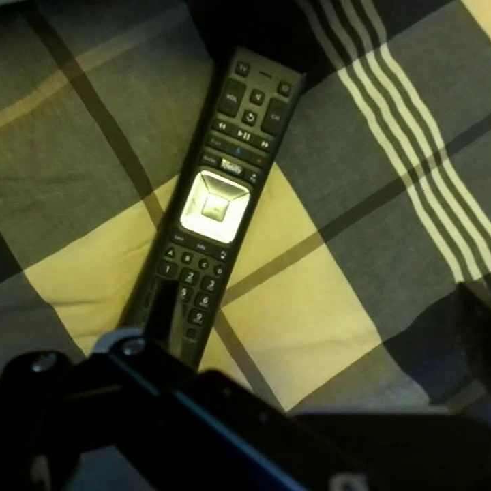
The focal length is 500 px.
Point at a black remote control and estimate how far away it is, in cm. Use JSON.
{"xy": [226, 169], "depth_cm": 27.8}
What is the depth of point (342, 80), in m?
0.301
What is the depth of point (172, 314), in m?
0.135
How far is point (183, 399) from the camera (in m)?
0.090
